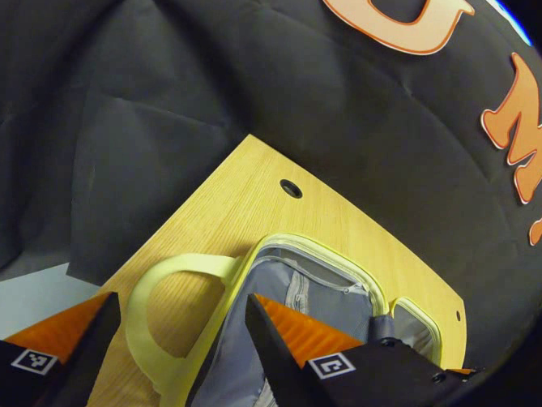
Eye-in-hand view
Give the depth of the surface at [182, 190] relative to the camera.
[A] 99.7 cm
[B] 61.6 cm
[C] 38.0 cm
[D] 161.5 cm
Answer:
B
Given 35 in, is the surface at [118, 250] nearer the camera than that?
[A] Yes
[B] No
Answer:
A
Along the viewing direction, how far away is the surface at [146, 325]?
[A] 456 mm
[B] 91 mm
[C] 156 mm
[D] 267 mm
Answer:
C
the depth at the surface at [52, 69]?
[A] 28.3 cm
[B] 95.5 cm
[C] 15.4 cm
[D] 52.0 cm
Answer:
A
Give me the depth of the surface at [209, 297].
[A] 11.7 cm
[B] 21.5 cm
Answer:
B
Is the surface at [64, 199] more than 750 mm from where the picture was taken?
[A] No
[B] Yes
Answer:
A
